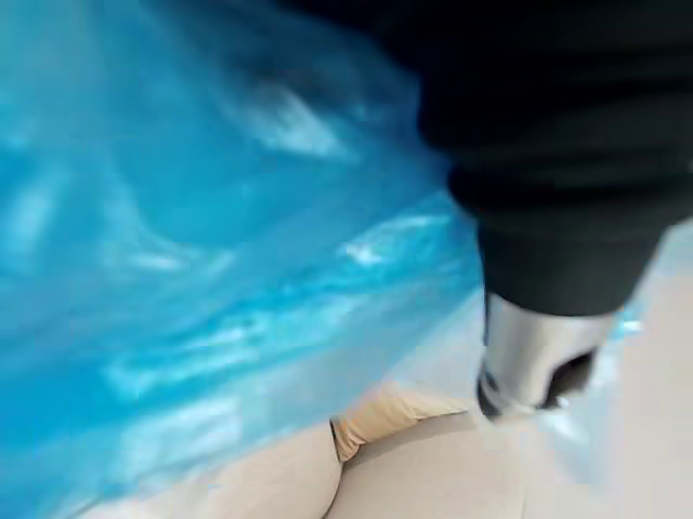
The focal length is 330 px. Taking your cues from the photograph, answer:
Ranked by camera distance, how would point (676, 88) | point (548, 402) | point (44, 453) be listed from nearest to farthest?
point (676, 88) < point (548, 402) < point (44, 453)

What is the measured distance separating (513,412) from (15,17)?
23.6 centimetres

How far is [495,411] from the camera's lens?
12.8 cm

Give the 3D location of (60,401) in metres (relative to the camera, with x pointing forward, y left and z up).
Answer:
(0.159, 0.145, -0.065)

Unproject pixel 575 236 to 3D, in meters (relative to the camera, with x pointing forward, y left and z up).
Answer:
(0.065, -0.043, 0.006)

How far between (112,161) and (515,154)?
16.7 cm

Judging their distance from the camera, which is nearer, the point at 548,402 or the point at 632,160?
the point at 632,160

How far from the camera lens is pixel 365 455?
2.376 ft

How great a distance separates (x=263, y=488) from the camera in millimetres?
468

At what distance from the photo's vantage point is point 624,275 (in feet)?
0.243

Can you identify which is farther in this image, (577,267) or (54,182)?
(54,182)

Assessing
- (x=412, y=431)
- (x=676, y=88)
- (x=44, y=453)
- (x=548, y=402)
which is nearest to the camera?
(x=676, y=88)

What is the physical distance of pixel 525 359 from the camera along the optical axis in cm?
9.6

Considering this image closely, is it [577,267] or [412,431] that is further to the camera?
[412,431]

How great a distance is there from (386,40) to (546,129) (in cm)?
3.5

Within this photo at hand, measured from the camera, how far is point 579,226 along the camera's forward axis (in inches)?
2.45

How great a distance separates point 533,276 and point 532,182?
2.7cm

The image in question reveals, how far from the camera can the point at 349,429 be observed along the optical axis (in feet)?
2.332

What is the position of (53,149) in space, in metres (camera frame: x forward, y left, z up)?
(0.138, 0.129, 0.050)

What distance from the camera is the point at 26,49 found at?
11.6cm

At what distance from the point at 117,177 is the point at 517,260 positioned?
17.0cm

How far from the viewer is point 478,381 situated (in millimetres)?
126

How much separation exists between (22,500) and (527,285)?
0.239m
